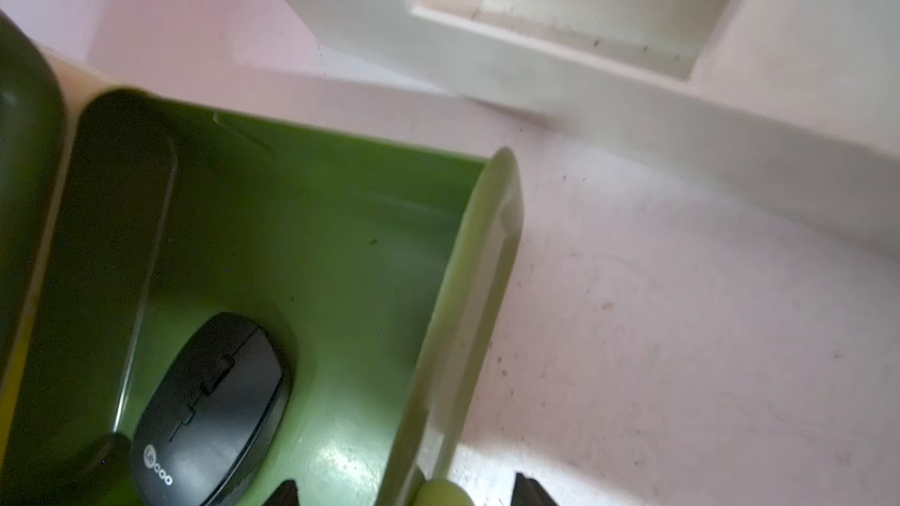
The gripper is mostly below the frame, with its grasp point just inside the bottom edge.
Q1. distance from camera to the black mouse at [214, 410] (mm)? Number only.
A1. 169

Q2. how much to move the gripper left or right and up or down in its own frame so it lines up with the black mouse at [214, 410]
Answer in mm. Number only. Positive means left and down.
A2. 95, 33

